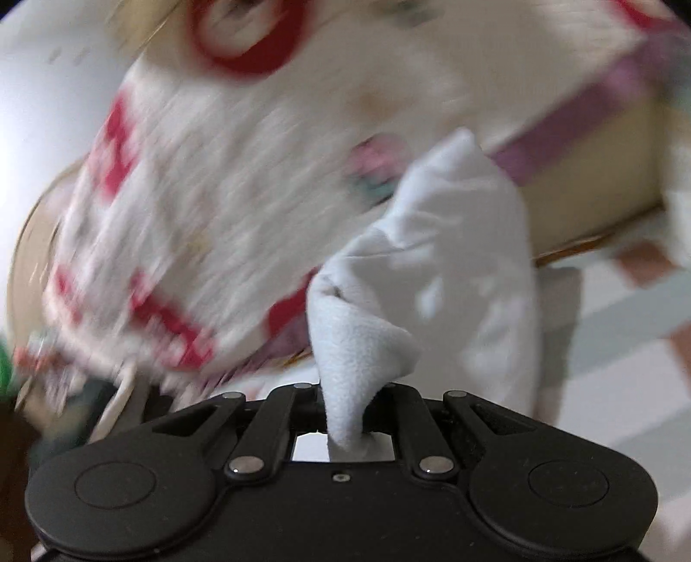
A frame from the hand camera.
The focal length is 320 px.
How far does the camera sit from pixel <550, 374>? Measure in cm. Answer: 23.1 centimetres
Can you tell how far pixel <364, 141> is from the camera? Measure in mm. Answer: 320 millimetres
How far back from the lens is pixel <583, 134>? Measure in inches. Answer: 8.7 inches
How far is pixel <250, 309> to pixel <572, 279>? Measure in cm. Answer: 47.1 centimetres
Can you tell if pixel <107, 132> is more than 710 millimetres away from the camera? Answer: nope
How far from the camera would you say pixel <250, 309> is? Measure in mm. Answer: 528 millimetres
